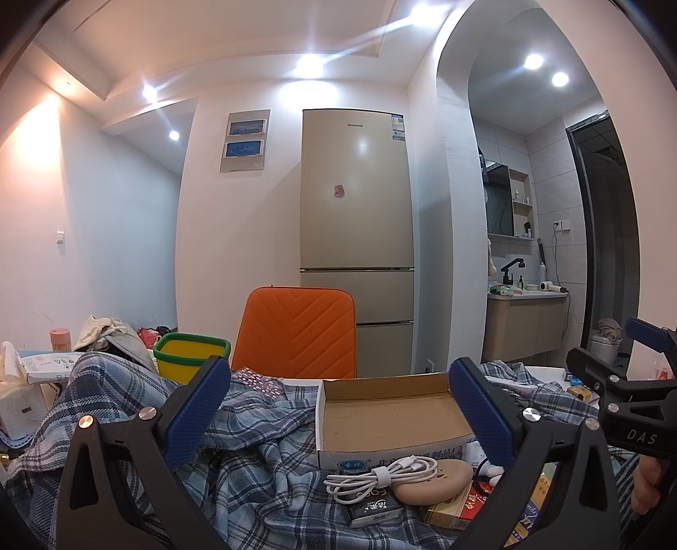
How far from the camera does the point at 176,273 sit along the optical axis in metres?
1.57

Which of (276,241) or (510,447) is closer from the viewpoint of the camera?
(510,447)

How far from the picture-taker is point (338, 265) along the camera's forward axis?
114.3cm

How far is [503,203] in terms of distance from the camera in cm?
167.3

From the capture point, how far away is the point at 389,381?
417 millimetres

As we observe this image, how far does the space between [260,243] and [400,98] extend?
156.1 cm

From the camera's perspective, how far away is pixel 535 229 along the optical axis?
1747 mm

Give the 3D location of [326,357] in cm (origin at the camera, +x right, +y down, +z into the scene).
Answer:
(-2.8, 20.3, 68.4)

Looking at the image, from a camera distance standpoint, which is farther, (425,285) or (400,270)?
(425,285)

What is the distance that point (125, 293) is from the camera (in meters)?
2.27

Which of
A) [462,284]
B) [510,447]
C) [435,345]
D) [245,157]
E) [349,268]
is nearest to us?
[510,447]

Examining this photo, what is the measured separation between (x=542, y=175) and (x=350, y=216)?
6.407 ft

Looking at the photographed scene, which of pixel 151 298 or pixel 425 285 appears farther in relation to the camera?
pixel 151 298

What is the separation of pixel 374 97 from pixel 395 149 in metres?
0.91

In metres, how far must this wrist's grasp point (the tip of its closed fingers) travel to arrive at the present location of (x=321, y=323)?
0.59

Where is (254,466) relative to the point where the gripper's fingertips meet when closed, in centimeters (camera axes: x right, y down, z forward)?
(-9.2, 16.9, 9.4)

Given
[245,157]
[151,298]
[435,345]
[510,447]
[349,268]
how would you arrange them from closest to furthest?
[510,447], [349,268], [435,345], [245,157], [151,298]

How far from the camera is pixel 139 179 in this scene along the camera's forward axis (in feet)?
7.58

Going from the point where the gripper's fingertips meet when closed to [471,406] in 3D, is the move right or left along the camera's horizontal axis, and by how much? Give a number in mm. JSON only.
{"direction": "right", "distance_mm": 53}

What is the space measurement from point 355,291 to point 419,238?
0.81 meters

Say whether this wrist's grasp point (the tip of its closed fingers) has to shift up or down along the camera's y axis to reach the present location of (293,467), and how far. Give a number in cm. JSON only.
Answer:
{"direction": "down", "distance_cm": 17.5}

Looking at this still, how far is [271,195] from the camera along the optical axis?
5.261 ft

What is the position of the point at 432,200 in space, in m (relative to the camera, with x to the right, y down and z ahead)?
(0.590, -0.509, 1.480)

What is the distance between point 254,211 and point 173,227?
2.29 meters

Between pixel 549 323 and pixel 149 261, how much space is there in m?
4.08

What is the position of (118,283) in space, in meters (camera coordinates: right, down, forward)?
(-2.461, 0.012, 2.159)

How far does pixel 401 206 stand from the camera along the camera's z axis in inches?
45.68
